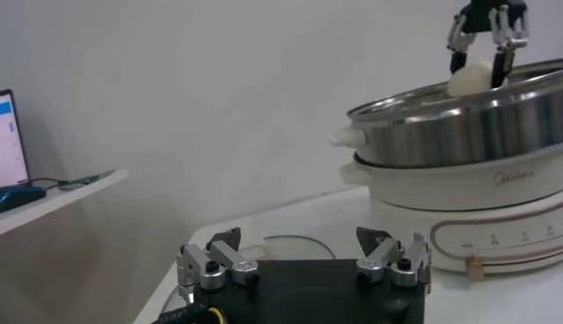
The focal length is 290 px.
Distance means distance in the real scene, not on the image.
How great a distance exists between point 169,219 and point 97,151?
0.26 metres

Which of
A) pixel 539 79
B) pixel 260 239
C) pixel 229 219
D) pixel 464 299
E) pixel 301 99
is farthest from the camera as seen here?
pixel 229 219

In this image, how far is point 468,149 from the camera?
1.002ft

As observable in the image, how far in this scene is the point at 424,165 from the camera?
13.19 inches

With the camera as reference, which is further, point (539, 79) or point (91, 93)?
point (91, 93)

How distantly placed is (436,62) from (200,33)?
0.58 m

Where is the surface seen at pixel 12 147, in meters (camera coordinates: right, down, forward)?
(-0.643, -0.041, 0.677)

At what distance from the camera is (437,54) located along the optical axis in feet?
2.27

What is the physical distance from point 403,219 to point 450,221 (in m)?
0.06

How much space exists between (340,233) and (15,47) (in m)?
0.90

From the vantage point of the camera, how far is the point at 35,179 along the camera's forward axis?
75.7 cm

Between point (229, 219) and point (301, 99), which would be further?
point (229, 219)

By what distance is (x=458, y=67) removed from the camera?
46.6 cm

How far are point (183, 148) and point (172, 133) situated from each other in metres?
0.05

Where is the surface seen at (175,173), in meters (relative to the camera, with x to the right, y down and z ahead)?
(-0.290, 0.022, 0.769)

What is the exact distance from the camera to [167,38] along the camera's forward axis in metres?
0.70

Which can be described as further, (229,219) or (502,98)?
(229,219)

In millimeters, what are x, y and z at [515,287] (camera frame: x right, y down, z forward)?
(259, 137, 320)

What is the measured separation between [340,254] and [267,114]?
1.299ft

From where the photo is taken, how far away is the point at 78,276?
839mm

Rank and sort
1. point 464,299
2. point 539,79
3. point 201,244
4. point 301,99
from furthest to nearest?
point 301,99 > point 201,244 > point 464,299 > point 539,79

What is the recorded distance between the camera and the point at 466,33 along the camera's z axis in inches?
17.43

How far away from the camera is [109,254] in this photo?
0.82 meters
